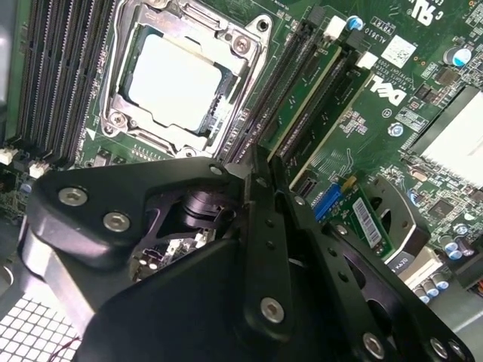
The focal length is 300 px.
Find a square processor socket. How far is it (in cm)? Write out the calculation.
Pixel: (178, 94)
Opposite edges: (135, 68), (210, 105)
Size in pixels = √((210 − 135)² + (105 − 68)²) = 84 px
Physical size ≈ 4.4 cm
Distance from the camera = focal length × physical size / size in pixels = 300 × 4.4 / 84 = 15.7 cm
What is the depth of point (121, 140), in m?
0.187
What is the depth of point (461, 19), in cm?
14.1
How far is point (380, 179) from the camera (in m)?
0.156
